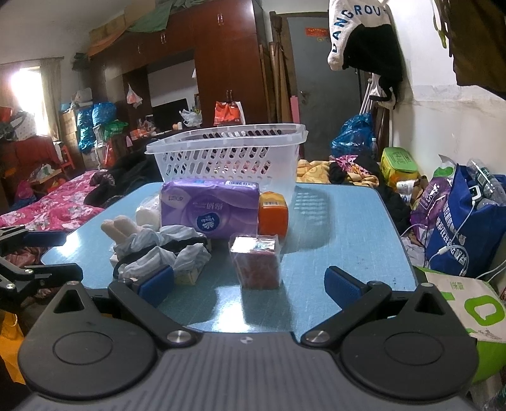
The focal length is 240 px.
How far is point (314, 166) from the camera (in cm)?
130.1
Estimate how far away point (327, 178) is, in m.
1.19
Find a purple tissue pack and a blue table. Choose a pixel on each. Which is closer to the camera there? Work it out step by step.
Purple tissue pack: pixel (209, 209), depth ≈ 26.9 cm
Blue table: pixel (345, 228), depth ≈ 33.0 cm
Comparison: 26.9 < 33.0
Answer: purple tissue pack
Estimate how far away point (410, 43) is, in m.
0.77
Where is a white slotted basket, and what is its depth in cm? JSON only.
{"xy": [231, 158], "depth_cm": 36.2}
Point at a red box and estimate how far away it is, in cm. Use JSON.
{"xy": [256, 259], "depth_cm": 21.2}
